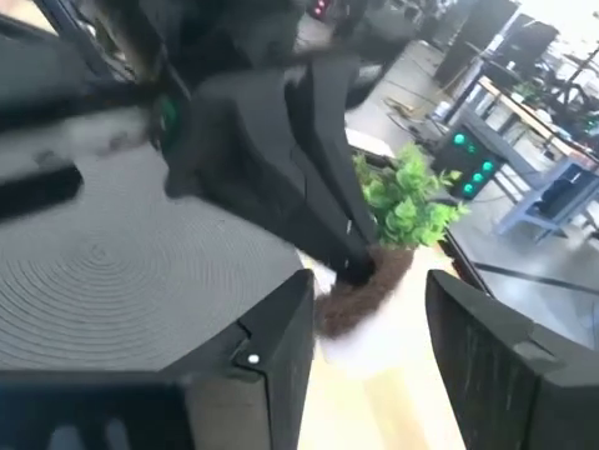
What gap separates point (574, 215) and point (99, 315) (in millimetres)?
3796

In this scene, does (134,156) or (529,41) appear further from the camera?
(529,41)

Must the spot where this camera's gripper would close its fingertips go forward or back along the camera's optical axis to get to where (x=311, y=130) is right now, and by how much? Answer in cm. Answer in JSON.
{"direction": "forward", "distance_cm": 3.2}

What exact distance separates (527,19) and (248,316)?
4.327 meters

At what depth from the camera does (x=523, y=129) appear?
10.436 feet

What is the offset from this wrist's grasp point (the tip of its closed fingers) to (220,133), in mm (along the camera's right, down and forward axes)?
(-43, -49, 27)

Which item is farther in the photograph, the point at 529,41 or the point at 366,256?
the point at 529,41

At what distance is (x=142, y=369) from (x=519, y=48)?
418.5 centimetres

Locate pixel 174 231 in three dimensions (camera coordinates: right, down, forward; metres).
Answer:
(-0.114, 0.006, 0.376)

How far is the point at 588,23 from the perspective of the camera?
324.5cm

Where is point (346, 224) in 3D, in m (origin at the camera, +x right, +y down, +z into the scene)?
(0.016, 0.000, 0.141)

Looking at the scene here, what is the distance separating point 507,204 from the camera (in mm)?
3415

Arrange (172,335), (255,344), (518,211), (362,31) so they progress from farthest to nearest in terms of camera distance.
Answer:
(518,211) > (172,335) > (362,31) > (255,344)

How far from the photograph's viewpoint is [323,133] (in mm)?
142

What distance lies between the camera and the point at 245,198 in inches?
5.87

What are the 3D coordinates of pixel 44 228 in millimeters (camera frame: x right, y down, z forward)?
(-191, 2, 313)

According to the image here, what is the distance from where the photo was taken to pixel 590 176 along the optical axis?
9.691 feet

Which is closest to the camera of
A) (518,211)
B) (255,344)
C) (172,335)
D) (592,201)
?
(255,344)

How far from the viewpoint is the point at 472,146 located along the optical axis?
320.2cm

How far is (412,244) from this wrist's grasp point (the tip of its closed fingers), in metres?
0.257

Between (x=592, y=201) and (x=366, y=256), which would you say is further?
(x=592, y=201)

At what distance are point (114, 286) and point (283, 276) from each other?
0.515 ft

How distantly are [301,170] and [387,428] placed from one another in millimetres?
274

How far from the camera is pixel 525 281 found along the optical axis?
101.60 inches

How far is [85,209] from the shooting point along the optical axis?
346 millimetres

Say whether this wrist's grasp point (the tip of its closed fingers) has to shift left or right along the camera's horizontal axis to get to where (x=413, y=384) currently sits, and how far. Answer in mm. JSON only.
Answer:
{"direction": "right", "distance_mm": 92}

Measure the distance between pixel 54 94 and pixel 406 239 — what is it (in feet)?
0.937
